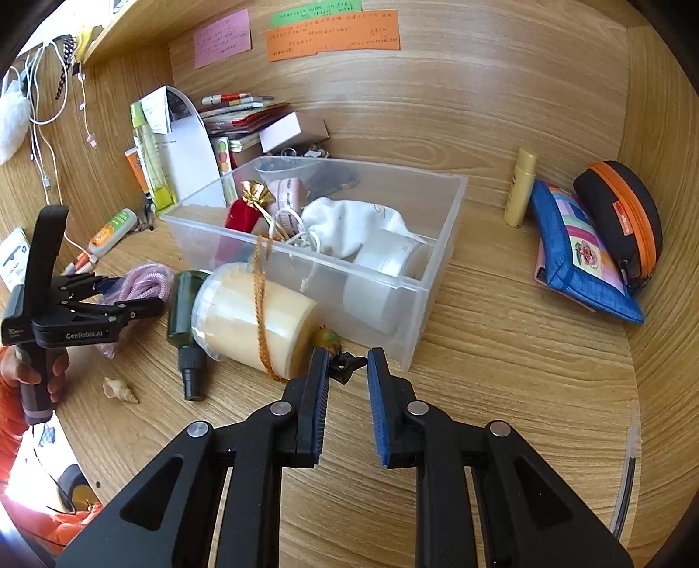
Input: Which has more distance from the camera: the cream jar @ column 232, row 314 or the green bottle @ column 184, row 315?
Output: the green bottle
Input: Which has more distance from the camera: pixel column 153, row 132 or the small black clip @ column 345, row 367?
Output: pixel column 153, row 132
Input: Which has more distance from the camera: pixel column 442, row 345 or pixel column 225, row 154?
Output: pixel column 225, row 154
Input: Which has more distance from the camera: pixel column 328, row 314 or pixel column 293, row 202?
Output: pixel column 293, row 202
